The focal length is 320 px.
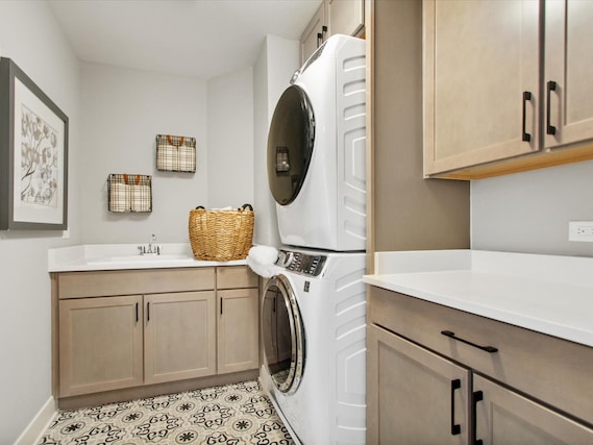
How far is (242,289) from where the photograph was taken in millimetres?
2275

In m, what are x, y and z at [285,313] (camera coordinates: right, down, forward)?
(-0.06, 0.44, 1.55)

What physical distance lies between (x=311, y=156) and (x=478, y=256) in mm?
905

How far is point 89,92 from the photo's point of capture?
2.57 m

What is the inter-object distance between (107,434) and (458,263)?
2.01 meters

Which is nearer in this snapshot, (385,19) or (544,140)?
(544,140)

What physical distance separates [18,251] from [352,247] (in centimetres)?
155

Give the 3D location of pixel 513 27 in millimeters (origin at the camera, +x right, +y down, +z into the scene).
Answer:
(700, -630, 1060)

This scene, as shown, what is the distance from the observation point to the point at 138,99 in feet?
8.85

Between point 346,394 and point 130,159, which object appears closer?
point 346,394

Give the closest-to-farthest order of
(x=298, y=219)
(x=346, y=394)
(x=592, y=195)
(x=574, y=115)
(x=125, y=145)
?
(x=574, y=115)
(x=592, y=195)
(x=346, y=394)
(x=298, y=219)
(x=125, y=145)

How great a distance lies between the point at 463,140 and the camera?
126 centimetres

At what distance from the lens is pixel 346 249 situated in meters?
1.41

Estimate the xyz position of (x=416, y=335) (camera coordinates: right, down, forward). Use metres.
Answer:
(0.41, 0.38, 1.11)

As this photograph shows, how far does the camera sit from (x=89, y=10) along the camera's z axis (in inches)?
77.2

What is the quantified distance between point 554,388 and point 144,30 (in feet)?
8.99

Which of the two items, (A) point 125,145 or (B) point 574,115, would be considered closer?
(B) point 574,115

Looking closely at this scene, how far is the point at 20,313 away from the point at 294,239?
136cm

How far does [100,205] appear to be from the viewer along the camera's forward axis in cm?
259

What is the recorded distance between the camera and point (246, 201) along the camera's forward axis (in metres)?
2.72

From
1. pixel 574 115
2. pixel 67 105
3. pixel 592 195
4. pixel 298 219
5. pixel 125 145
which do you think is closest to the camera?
pixel 574 115

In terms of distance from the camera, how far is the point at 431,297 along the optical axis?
1.01 meters

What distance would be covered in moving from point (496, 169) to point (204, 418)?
1968 millimetres
